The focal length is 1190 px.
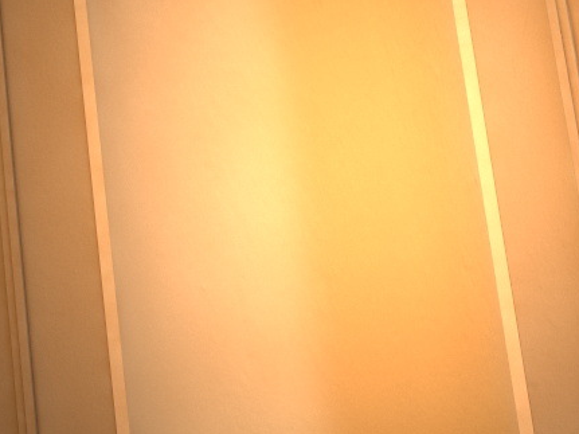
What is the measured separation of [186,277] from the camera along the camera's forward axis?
312 cm

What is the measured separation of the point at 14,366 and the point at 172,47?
94cm

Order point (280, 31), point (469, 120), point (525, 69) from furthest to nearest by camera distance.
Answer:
point (280, 31), point (469, 120), point (525, 69)

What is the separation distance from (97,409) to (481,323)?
0.94m

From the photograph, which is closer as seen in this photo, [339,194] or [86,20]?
[86,20]

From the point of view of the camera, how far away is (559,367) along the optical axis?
8.30ft

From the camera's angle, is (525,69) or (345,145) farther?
(345,145)

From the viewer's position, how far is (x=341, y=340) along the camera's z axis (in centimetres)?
319

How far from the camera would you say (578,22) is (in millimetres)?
2549

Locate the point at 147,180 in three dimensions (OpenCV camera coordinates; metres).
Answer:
(-0.36, -0.09, 3.09)

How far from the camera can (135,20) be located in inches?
124

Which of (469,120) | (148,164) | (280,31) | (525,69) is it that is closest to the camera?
(525,69)

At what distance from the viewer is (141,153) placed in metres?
3.09

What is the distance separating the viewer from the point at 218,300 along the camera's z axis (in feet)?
10.4

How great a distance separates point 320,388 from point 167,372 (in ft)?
1.39

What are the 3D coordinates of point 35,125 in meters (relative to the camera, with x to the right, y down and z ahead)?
(-0.62, -0.22, 2.96)

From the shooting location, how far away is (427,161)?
3.08 m

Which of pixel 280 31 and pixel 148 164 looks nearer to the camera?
pixel 148 164

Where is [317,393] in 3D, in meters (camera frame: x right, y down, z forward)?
(0.08, 0.46, 3.18)

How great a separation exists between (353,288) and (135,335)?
0.61 m

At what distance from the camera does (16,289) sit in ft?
9.49

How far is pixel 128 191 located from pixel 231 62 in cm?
51

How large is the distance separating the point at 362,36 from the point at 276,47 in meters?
0.25
